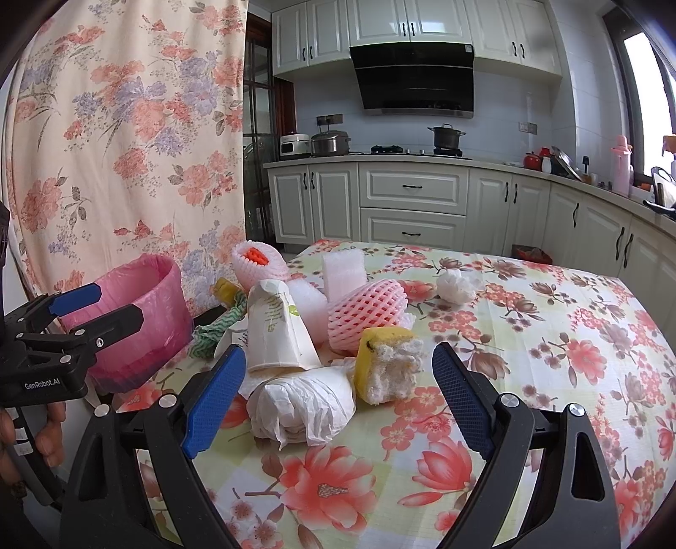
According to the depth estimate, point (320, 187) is 6.0 feet from the camera.
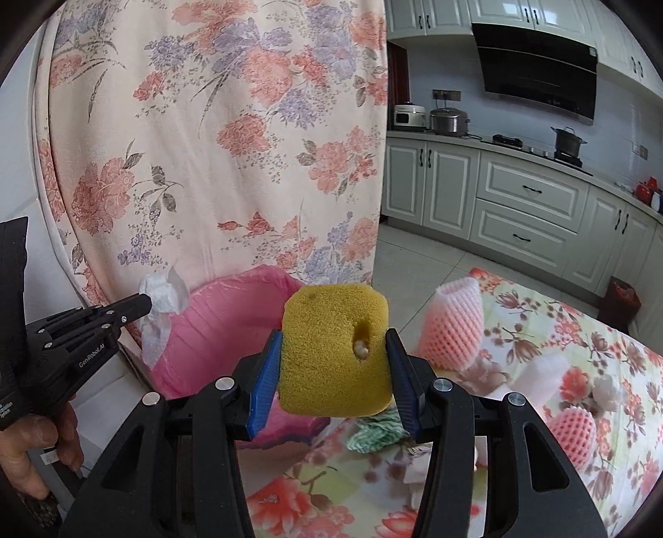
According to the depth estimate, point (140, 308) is 0.6 feet from the camera.
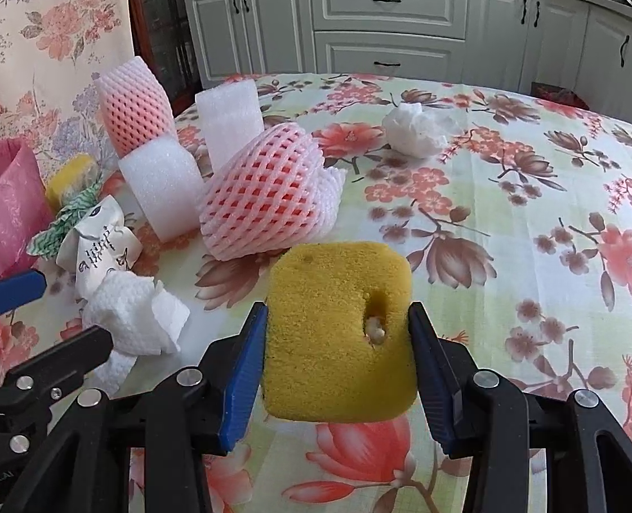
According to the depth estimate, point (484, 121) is 1.1 feet from the camera.
